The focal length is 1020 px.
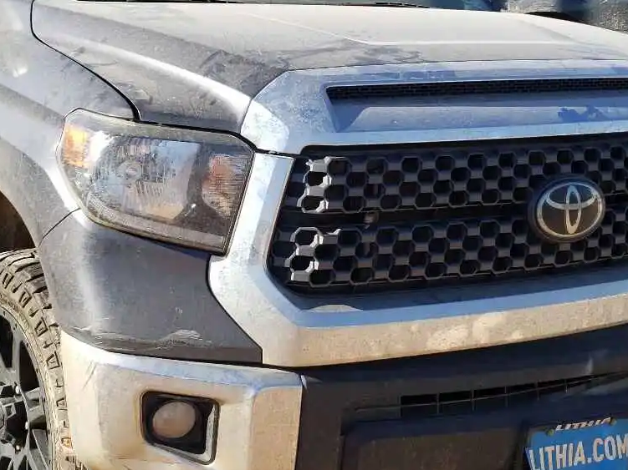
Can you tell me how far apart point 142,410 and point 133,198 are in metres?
0.43

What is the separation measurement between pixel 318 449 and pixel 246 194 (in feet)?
1.76

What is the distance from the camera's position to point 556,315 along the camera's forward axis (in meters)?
2.27

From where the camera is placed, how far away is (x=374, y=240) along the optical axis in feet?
6.96

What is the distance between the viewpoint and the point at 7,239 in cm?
292

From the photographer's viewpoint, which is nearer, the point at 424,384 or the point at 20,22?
the point at 424,384

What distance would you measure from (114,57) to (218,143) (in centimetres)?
48

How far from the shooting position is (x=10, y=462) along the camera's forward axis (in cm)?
269

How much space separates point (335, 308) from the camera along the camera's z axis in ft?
6.82

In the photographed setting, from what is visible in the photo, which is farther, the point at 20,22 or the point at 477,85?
the point at 20,22

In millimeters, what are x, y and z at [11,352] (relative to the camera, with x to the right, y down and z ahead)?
(-780, 303, 2631)

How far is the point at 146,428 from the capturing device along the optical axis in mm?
2105

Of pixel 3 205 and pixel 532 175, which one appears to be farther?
pixel 3 205

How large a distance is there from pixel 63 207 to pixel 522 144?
39.9 inches

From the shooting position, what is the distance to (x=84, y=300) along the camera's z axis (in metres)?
2.11

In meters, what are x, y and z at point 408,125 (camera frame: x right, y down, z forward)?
(0.20, -0.23, 2.15)

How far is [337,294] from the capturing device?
2.11m

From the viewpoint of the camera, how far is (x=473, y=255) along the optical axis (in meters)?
2.22

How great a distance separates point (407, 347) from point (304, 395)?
24cm

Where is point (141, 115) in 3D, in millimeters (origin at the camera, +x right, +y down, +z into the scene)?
(-369, -256, 2165)

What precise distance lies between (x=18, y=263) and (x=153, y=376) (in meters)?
0.61
